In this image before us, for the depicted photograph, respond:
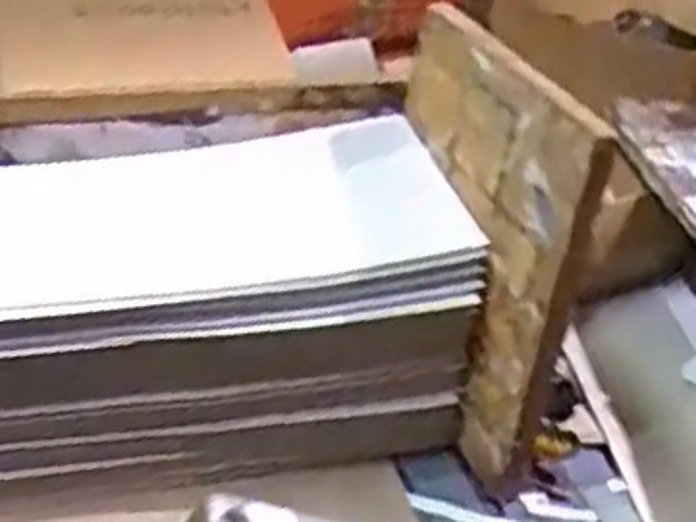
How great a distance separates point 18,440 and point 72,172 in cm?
22.6

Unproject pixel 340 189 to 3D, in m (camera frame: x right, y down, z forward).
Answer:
(-0.007, -0.056, 0.892)

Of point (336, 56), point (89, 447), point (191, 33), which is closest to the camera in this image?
point (89, 447)

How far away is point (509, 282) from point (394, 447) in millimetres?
158

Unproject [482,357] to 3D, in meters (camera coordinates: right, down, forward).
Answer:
(0.094, 0.068, 0.813)

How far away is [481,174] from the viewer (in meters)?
0.803

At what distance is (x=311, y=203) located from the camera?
89.7 cm

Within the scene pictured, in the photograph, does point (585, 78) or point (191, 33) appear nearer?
point (191, 33)

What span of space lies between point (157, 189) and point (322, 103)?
147mm

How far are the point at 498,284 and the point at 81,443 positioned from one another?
0.308m

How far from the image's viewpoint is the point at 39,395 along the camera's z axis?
0.741m

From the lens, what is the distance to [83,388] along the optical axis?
0.748 metres

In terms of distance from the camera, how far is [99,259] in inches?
34.85

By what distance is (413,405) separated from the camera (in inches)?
32.93

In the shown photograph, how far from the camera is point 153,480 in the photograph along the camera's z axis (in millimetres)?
785

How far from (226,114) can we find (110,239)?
0.138 metres

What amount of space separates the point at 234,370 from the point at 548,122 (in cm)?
26.3

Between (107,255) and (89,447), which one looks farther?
(107,255)

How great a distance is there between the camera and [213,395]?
78.0 cm

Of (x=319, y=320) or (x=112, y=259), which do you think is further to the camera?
(x=112, y=259)

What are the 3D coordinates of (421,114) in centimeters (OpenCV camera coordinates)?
(5.6, -11.5, 91.4)

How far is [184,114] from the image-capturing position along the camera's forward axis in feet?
2.865

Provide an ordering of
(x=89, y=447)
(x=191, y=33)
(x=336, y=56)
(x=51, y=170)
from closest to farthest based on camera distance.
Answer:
(x=89, y=447)
(x=51, y=170)
(x=191, y=33)
(x=336, y=56)
